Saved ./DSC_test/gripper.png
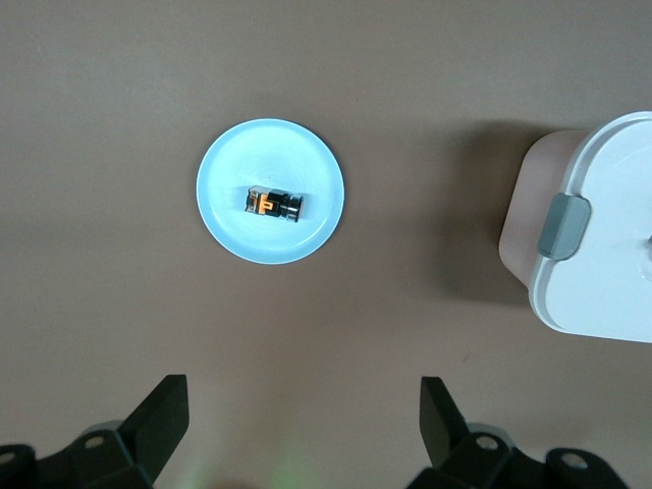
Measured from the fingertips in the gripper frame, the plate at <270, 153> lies 6.4cm to the left, 15.2cm up and 34.4cm forward.
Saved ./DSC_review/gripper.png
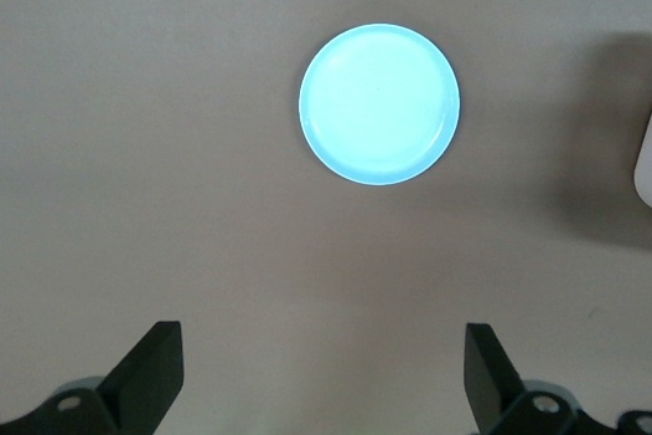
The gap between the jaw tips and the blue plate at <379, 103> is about 42.7cm.
